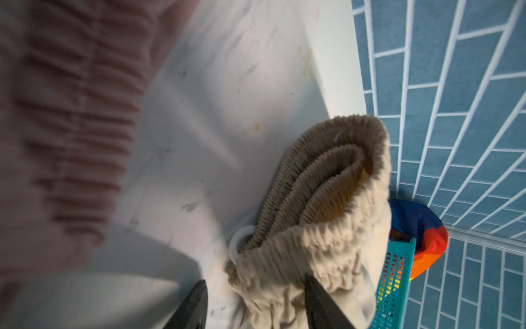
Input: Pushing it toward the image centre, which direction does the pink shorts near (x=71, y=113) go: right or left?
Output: Right.
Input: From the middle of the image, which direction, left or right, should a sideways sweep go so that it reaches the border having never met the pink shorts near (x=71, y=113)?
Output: Right.
